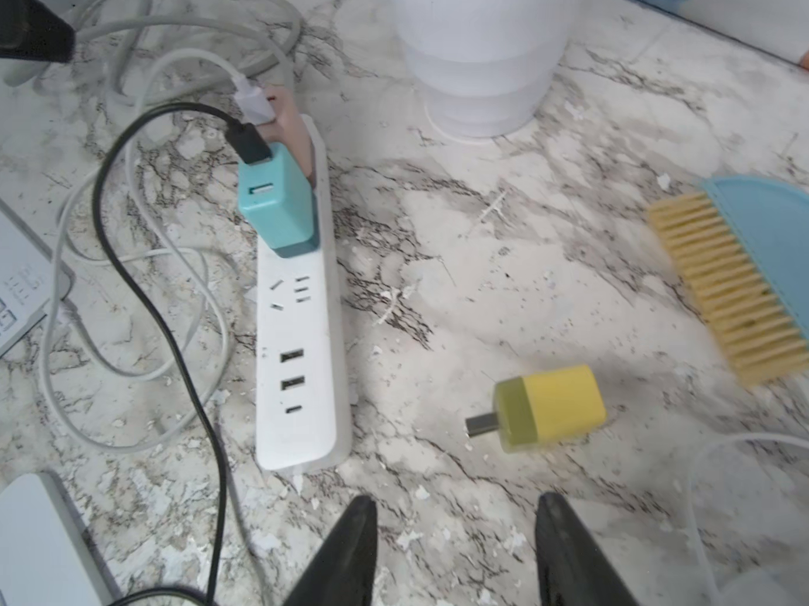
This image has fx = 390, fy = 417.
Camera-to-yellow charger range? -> Approx. 0.170 m.
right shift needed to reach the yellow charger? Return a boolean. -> True
